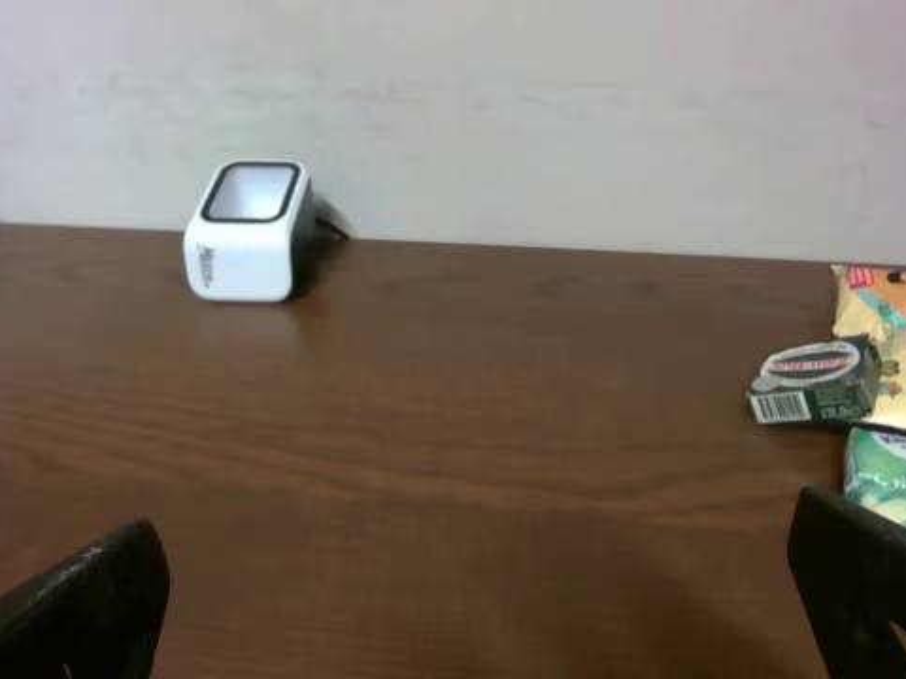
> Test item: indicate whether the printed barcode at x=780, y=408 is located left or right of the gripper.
Right.
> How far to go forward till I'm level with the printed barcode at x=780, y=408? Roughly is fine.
Roughly 0.24 m.
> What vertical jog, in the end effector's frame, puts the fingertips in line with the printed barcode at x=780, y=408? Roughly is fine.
Down by 0.12 m.
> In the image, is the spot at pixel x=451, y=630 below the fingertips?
Yes.
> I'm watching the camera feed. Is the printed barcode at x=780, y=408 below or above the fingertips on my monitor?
Above.
